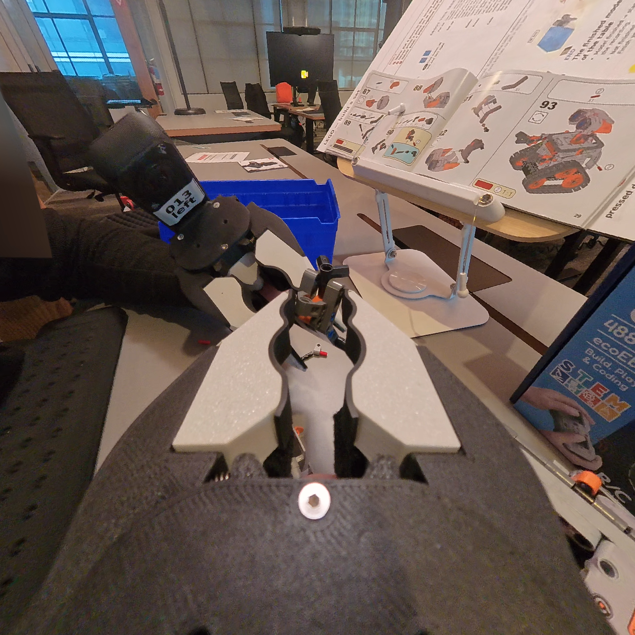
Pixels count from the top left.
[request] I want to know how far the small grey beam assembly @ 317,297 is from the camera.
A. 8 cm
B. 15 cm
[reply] B.
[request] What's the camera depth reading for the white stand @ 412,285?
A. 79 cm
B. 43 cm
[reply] B.
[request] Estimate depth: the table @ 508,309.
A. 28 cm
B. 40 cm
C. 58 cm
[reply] B.
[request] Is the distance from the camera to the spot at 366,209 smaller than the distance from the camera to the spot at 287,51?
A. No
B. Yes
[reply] B.
